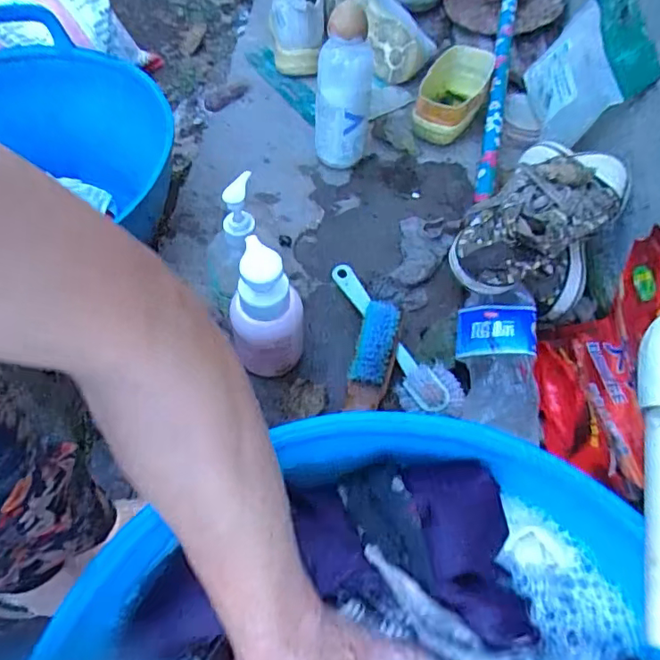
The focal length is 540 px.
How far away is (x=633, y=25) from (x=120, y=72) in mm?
610

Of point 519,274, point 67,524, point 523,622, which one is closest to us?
point 67,524

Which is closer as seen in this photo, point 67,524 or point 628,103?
point 67,524

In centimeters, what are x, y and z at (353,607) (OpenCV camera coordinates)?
(1.4, 17.2, 33.7)

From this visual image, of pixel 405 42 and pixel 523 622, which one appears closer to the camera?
pixel 523 622

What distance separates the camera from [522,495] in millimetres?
366

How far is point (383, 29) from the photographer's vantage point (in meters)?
0.793

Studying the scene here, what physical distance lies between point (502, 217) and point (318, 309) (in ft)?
0.703

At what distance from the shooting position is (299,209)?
682 mm

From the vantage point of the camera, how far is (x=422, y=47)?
77.4cm

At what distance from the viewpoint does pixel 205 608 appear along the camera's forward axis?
13.22 inches

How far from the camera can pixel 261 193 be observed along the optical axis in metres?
0.691

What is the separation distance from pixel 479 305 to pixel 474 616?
29.1 centimetres

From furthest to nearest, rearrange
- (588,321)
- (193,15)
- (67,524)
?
(193,15)
(588,321)
(67,524)

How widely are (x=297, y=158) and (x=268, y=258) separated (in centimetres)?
33.8

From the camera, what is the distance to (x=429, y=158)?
0.739 metres

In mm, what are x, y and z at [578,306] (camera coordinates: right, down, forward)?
(264, -26, 588)

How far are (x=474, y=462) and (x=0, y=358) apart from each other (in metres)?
0.286

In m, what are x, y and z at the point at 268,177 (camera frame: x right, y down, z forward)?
(-0.083, -0.208, 0.718)

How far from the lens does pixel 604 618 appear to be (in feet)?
1.127

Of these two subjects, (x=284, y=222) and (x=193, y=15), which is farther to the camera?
(x=193, y=15)

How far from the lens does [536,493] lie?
1.183ft

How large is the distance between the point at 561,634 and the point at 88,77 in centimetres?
76.5
